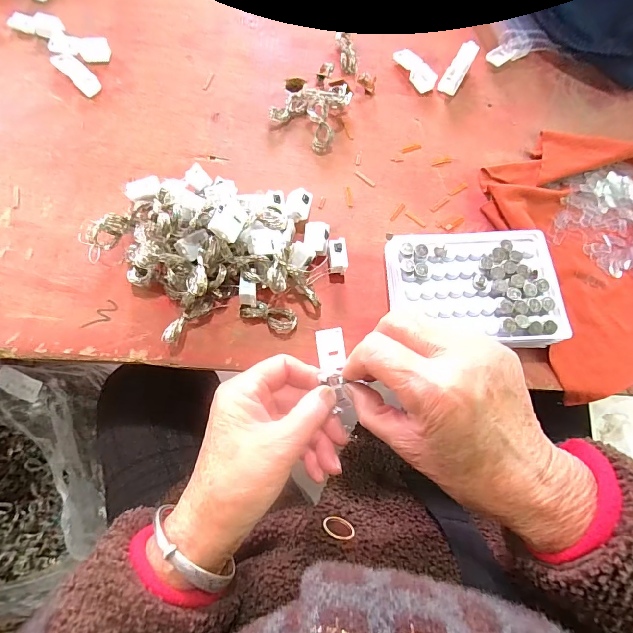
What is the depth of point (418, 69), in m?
0.40
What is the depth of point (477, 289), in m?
0.30
